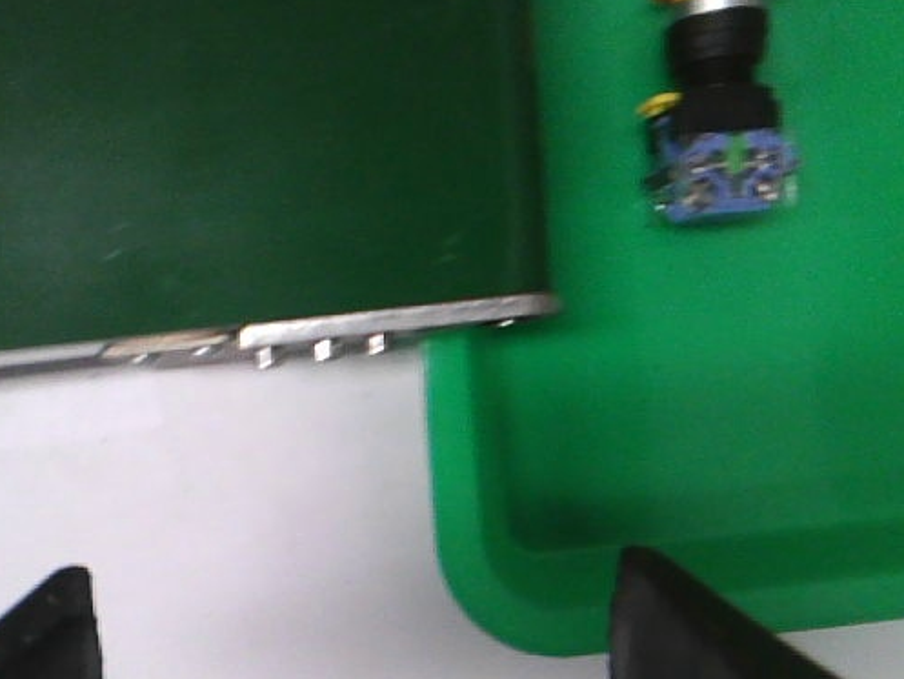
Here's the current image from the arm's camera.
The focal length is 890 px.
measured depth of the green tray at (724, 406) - 28.5 centimetres
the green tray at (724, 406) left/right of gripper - right
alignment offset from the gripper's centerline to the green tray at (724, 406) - 11.5 centimetres right, then 3.7 centimetres down
